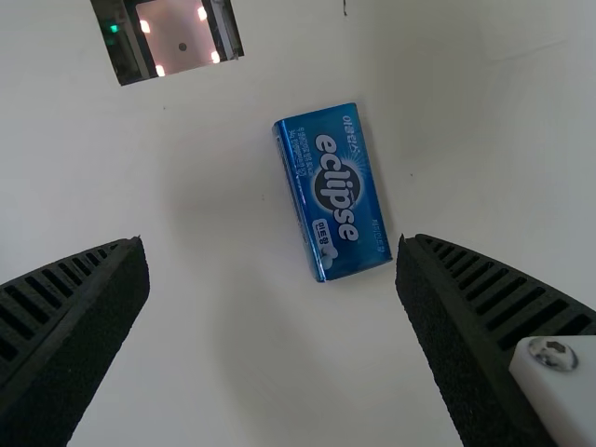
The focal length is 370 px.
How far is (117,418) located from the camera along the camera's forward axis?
17.7 centimetres

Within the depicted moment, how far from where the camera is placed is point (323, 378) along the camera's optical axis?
19.5 centimetres

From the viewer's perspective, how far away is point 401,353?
0.664 feet

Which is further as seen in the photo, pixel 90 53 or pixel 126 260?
pixel 90 53

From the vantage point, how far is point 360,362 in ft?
0.65

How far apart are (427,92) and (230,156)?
0.349ft

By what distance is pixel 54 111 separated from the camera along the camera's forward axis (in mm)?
161

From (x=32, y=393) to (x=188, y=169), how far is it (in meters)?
0.13

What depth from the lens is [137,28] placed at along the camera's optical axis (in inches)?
6.44

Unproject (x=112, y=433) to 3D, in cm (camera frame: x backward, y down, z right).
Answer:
(-17.7, 10.3, -9.1)

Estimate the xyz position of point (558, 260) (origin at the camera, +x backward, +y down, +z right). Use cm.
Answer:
(-21.5, 2.2, 15.4)

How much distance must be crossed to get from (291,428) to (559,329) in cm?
16.3

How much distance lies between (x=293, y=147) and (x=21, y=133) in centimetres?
12.0

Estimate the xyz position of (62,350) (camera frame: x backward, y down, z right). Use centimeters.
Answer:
(-6.9, 2.4, -4.5)

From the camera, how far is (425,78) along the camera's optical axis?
187 millimetres

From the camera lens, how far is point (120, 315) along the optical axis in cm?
9.6

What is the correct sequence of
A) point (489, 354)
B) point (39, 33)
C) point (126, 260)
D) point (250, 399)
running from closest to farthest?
point (489, 354) → point (126, 260) → point (39, 33) → point (250, 399)

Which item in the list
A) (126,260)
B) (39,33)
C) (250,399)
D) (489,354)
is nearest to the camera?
(489,354)

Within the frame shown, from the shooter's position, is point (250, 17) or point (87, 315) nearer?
point (87, 315)

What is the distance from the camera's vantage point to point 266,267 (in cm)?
18.5

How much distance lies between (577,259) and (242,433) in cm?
21.8

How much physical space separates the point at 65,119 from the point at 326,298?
150 mm

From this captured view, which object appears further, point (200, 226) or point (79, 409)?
point (200, 226)
